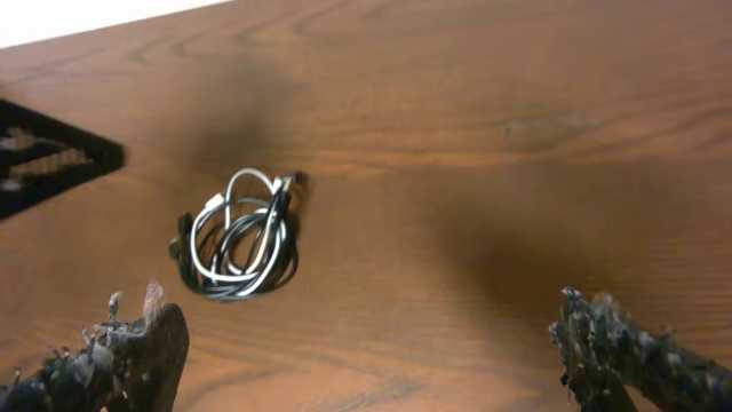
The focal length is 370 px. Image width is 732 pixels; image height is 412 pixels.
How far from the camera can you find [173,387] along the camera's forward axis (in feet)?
0.289

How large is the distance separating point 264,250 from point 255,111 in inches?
7.71

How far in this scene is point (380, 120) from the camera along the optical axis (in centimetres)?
38.6

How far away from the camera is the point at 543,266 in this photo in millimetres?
279

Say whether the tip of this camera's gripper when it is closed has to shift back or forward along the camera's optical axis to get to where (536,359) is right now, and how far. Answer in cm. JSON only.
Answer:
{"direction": "forward", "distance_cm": 15.7}

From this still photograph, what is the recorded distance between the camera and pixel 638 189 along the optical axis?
28.7 centimetres

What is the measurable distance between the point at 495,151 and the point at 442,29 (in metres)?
0.184

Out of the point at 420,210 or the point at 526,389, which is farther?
the point at 420,210

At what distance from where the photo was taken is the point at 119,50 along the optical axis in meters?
0.599

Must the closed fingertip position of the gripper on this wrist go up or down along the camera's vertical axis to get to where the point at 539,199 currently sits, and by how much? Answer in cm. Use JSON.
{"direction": "up", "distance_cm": 3.9}

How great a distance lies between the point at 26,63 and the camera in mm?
663

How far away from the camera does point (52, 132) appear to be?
0.203 metres

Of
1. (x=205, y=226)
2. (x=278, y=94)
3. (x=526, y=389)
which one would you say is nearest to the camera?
(x=526, y=389)

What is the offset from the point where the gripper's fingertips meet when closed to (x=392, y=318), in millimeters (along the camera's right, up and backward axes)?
(24, -54, -195)

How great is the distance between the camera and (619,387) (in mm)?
78

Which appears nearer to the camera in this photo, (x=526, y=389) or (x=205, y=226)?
(x=526, y=389)

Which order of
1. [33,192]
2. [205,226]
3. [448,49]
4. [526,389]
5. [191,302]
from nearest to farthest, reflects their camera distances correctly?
[33,192], [526,389], [191,302], [205,226], [448,49]

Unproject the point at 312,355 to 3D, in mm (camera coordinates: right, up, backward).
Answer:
(-39, -119, -292)

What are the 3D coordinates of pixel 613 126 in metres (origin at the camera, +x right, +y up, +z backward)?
(0.216, 0.067, -0.317)

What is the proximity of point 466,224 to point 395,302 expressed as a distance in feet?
0.286

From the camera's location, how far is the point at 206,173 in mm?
416

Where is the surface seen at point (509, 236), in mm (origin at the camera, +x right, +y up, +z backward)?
(117, -25, -296)

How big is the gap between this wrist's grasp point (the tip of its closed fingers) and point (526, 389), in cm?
20.6

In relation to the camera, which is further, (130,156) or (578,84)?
(130,156)

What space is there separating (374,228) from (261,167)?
15.0cm

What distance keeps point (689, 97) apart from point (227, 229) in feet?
1.397

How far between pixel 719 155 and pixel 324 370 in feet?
1.135
